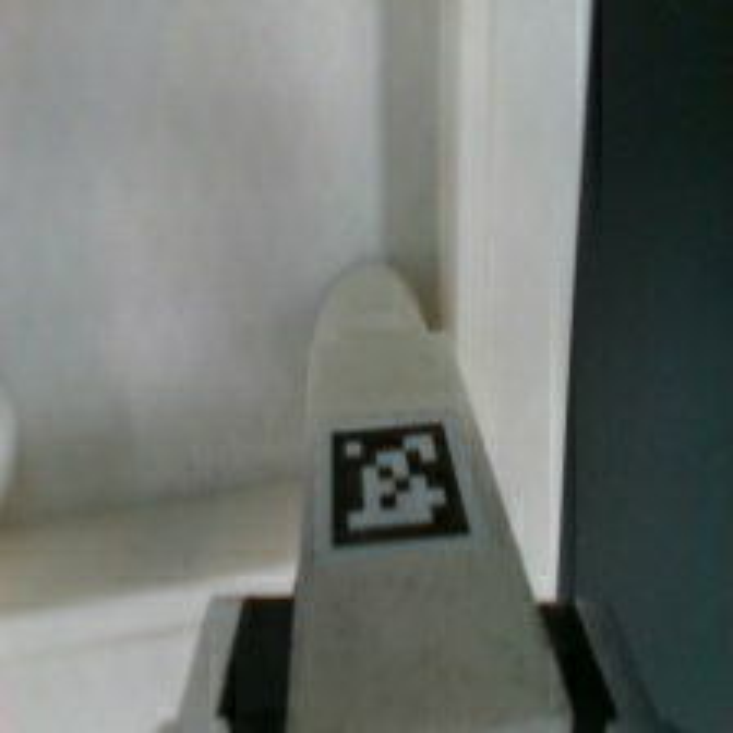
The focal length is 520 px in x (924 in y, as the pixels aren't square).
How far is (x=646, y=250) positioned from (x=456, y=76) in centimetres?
7.1

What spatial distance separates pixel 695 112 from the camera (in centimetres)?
14.2

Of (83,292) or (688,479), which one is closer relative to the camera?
(83,292)

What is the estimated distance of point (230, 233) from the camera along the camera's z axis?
0.449 ft

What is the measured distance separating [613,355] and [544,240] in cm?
5.3

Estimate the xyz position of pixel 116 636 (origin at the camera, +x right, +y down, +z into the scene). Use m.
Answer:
(-0.065, 0.039, 0.132)

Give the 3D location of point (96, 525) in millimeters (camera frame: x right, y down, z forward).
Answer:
(-77, 26, 146)

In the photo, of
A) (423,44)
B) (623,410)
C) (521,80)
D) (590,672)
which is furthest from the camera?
(623,410)

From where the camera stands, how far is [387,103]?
133 millimetres

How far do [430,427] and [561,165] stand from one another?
0.168 ft

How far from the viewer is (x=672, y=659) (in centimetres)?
18.2

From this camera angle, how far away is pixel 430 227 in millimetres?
140

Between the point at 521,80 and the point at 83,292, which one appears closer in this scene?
the point at 521,80

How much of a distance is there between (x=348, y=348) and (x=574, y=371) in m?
0.084

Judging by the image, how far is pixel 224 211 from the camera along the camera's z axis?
0.444ft

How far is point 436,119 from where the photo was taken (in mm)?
134

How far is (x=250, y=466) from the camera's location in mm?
151

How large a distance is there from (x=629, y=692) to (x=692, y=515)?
11.8 cm

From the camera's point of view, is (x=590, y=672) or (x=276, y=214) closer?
(x=590, y=672)

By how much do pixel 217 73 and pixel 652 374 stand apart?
13.4 cm

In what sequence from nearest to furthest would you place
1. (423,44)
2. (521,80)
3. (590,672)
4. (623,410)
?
(590,672)
(521,80)
(423,44)
(623,410)

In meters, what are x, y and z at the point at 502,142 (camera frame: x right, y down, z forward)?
(0.028, -0.026, 0.111)

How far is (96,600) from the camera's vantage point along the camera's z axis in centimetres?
12.9
